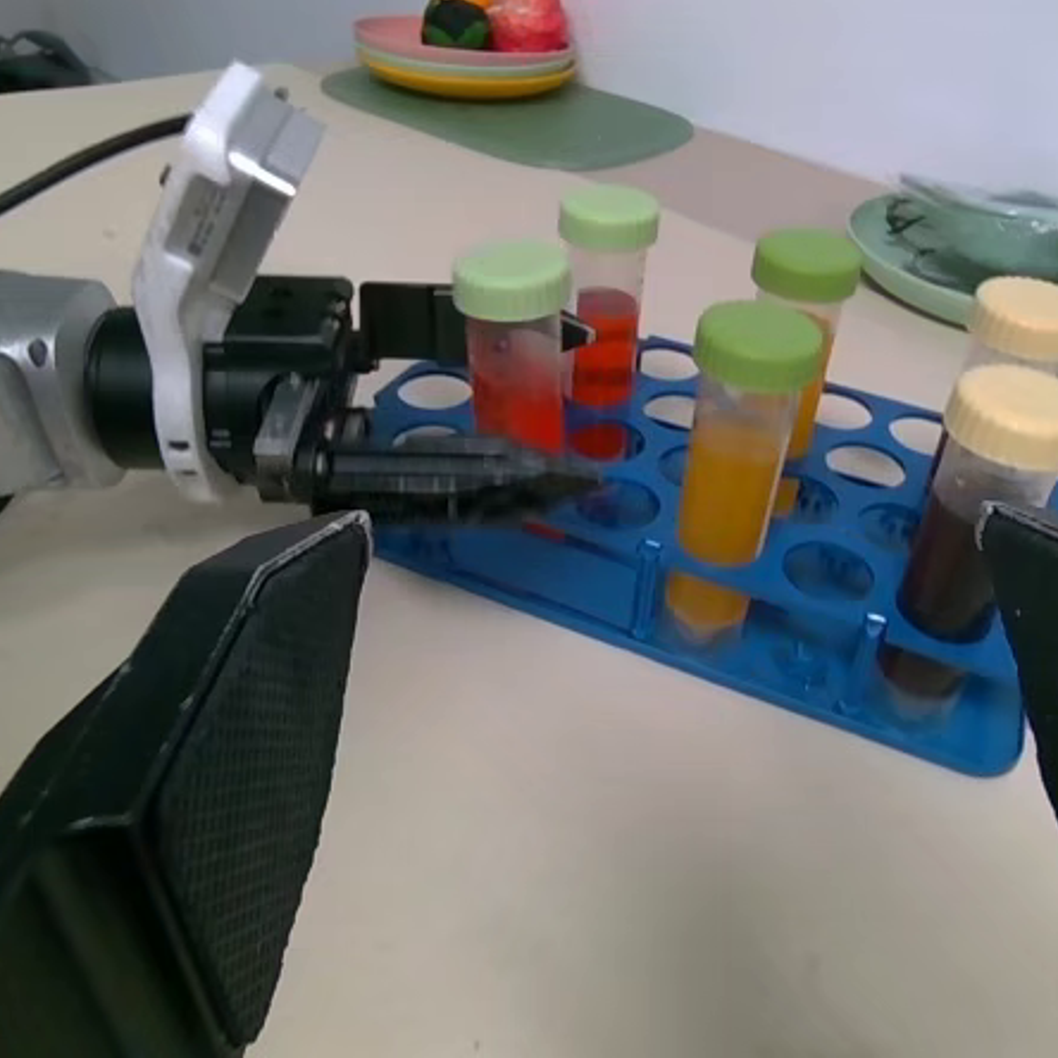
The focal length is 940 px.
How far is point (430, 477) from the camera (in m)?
0.253
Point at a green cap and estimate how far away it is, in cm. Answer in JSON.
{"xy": [806, 265], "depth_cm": 28.8}
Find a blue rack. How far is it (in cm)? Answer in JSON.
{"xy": [589, 568], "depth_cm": 29.9}
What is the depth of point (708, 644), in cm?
29.9
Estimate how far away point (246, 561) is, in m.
0.080
